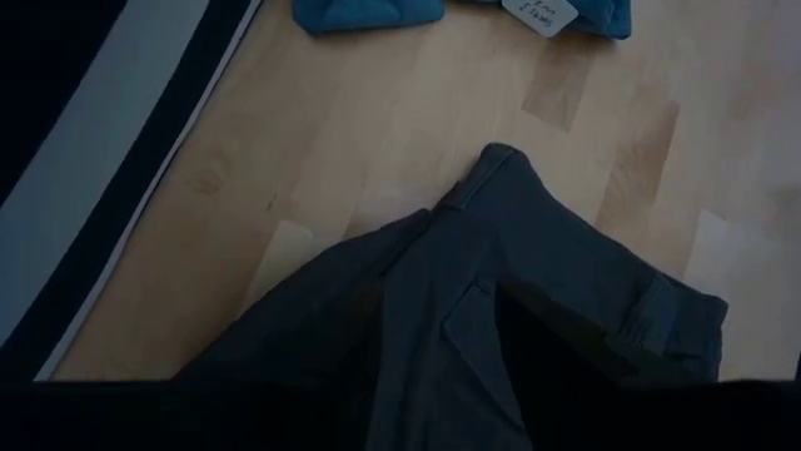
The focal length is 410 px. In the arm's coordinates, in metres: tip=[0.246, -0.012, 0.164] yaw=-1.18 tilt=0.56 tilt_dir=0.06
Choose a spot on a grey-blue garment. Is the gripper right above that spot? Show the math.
Grey-blue garment: pixel (498, 233)
Going straight down, the gripper lands at: (369, 301)
Gap right in the picture ≈ 0.080 m
Gap up in the picture ≈ 0.044 m
Picture right, in the arm's axes = (cos(yaw), sin(yaw)) = (cos(-1.18), sin(-1.18)) = (0.381, -0.925)
Picture up, in the arm's axes = (-sin(yaw), cos(yaw)) = (0.925, 0.381)
Move = gap right * picture right + gap up * picture up = 0.080 * (0.381, -0.925) + 0.044 * (0.925, 0.381) = (0.071, -0.057) m
Goal = tip + move = (0.246, -0.012) + (0.071, -0.057) = (0.317, -0.069) m
Length of the move = sqrt(0.071^2 + (-0.057)^2) = 0.091 m
Lined up (within 0.02 m)? 0.091 >= 0.02, so no
